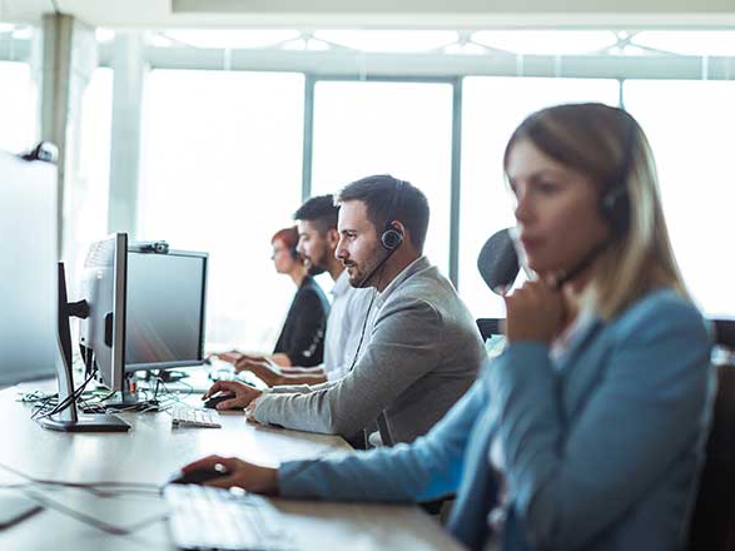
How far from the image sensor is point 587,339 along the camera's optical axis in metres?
1.05

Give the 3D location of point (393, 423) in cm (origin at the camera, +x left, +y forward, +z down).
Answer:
(-6, 223, 36)

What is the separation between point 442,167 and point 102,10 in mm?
2144

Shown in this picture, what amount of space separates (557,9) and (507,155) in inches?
148

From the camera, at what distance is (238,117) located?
561cm

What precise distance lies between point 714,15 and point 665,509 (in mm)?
4239

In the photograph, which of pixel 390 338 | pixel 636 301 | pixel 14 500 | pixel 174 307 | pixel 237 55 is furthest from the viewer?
pixel 237 55

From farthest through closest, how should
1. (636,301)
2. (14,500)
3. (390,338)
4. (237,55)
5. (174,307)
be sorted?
(237,55), (174,307), (390,338), (14,500), (636,301)

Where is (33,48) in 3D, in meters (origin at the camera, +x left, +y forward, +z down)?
(1.69, 4.65, -1.15)

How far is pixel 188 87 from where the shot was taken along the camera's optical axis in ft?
18.5

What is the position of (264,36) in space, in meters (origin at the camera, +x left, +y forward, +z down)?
(0.62, 5.60, -1.44)

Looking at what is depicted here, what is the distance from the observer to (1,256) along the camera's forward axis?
1300mm

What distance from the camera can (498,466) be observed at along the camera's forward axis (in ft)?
3.53

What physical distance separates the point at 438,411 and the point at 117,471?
0.86 metres

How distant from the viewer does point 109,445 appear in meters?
1.86

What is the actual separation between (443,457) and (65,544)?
21.2 inches

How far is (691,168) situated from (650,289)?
15.7 feet

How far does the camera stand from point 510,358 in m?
1.04

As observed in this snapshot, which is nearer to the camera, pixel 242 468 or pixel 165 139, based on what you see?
pixel 242 468

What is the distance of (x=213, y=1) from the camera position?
472 cm

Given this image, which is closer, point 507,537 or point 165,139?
point 507,537

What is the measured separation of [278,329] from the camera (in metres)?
5.62

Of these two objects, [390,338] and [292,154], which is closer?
[390,338]
